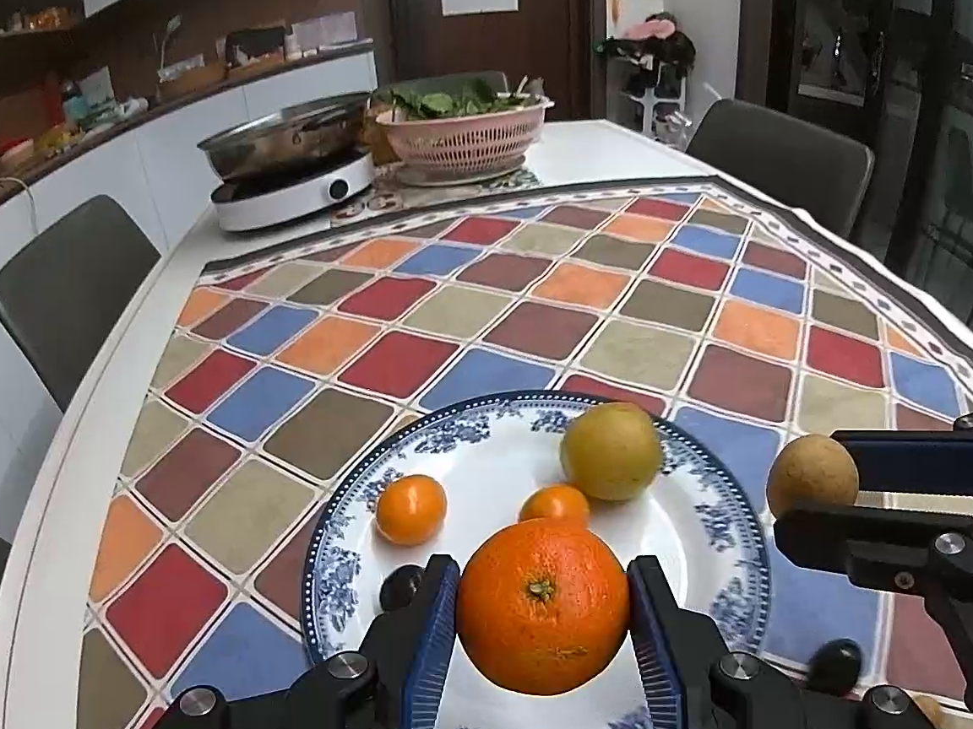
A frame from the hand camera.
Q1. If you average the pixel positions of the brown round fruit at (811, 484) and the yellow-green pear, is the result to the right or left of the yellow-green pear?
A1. right

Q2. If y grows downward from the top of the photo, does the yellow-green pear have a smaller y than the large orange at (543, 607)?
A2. yes

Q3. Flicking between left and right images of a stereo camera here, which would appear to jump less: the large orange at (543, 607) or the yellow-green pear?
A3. the yellow-green pear

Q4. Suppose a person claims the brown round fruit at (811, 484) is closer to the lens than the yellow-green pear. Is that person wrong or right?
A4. right

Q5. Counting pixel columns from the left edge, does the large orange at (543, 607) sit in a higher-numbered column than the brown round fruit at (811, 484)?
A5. no

